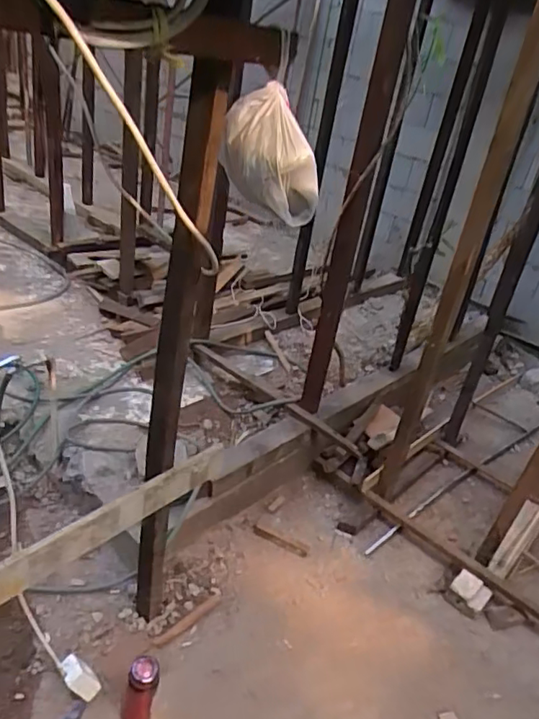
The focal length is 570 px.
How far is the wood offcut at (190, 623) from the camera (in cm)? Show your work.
Edge pixels: (154, 647), (220, 597)
Real span ~ 25.0 cm
Span in pixels = sqrt((220 - 154)**2 + (647 - 597)**2) = 83 px
Distance from the camera = focal length * real span / span in pixels = 570 * 25.0 / 83 = 171.7 cm
